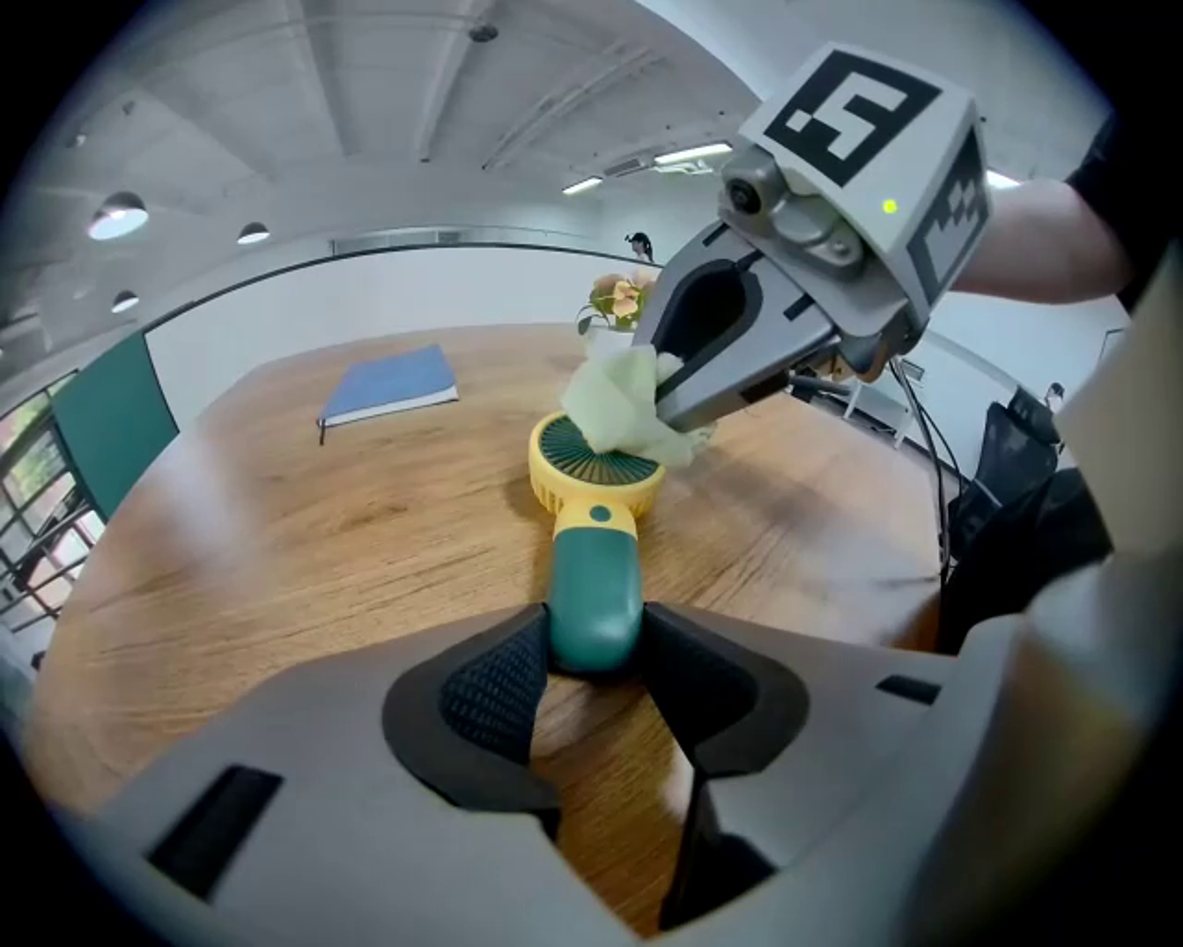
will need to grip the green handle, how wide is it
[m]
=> 0.034m
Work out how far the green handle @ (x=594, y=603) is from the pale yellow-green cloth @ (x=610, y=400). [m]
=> 0.090m
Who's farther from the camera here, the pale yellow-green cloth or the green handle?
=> The pale yellow-green cloth
